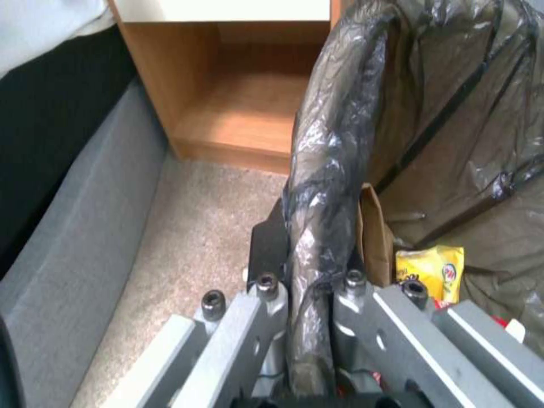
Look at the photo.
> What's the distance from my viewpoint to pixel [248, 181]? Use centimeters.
66.6 cm
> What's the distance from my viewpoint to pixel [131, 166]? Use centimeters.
57.6 cm
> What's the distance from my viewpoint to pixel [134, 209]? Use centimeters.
59.7 cm
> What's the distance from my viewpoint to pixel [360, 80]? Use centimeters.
12.6 cm
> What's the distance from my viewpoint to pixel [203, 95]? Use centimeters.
71.4 cm
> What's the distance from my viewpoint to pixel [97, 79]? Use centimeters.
48.9 cm
